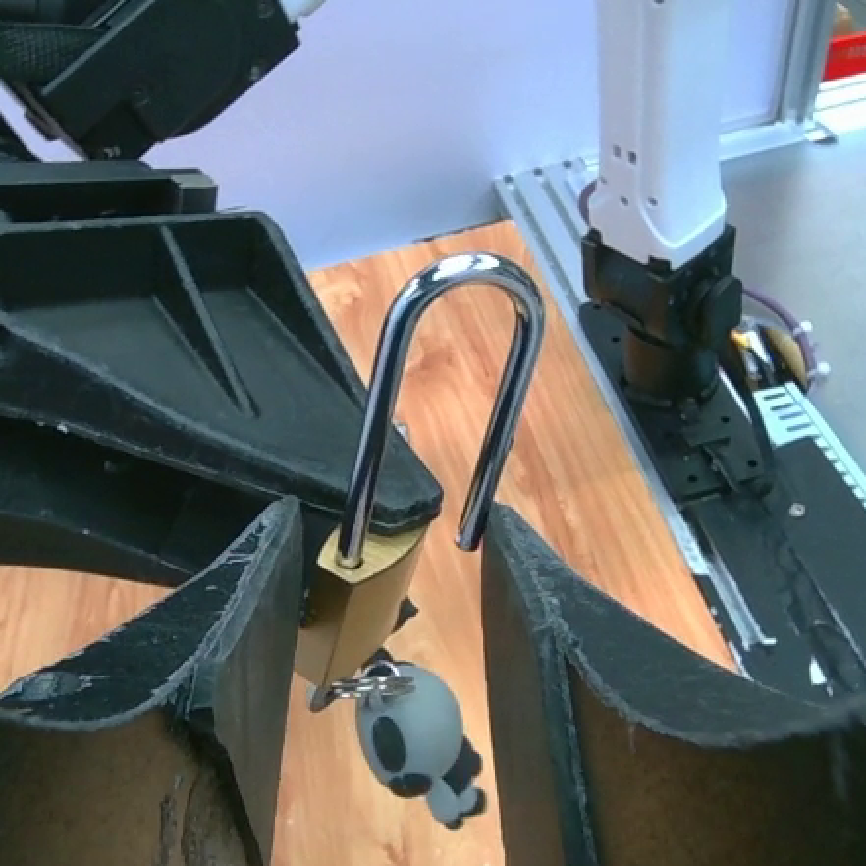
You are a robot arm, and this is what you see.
What's the fingertip-to-target distance if the target is the brass padlock? No need to be exact. Spell it out.

one centimetre

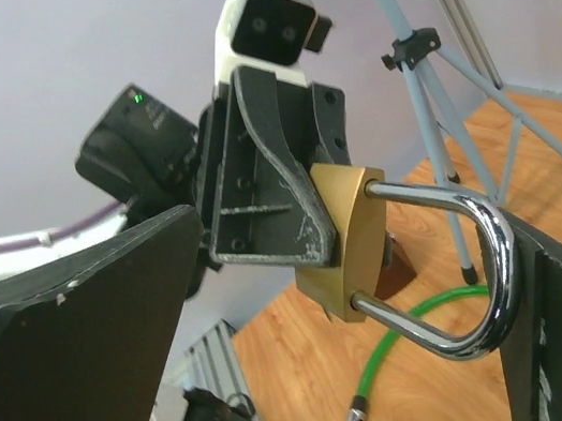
What's the fingertip-to-target distance if the target is the brass padlock at pixel <327, 284>? No need to be exact. Spell it out.

four centimetres

